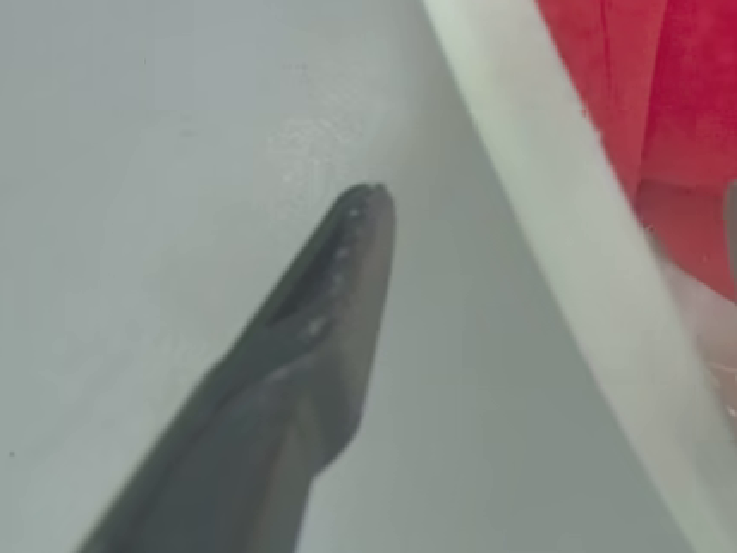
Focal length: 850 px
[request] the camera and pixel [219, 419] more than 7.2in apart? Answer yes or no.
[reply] no
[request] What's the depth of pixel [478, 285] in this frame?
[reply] The depth is 0.247m.
